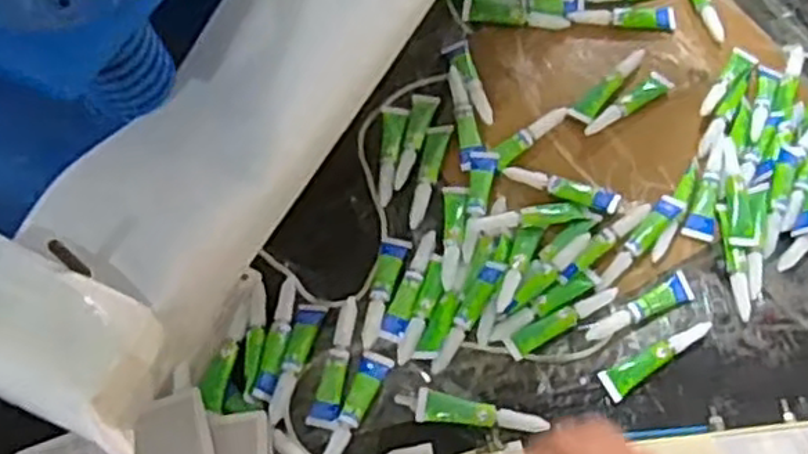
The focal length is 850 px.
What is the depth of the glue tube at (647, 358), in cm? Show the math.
Endpoints: (601, 386), (711, 327)
Actual size ≈ 8.2 cm
Size in the image = sqrt((711 - 601)^2 + (386 - 327)^2) = 125 px
Depth = focal length * actual size / size in the image = 850 * 8.2 / 125 = 55.8 cm
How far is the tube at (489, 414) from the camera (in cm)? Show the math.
Endpoints: (413, 408), (549, 423)
Actual size ≈ 8.5 cm
Size in the image = sqrt((549 - 413)^2 + (423 - 408)^2) = 137 px
Depth = focal length * actual size / size in the image = 850 * 8.5 / 137 = 52.7 cm
